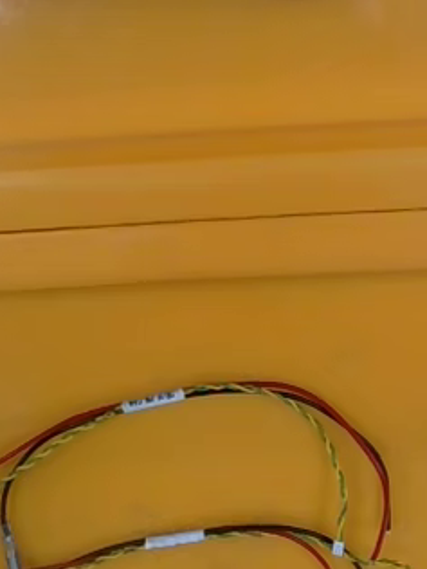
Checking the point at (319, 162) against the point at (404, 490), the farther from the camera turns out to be the point at (404, 490).
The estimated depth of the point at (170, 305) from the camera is 0.251 metres.
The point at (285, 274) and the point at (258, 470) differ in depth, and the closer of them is the point at (285, 274).
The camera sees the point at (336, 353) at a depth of 0.252 metres.
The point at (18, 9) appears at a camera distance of 0.231 metres.
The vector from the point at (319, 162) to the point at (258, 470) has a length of 0.133 metres.
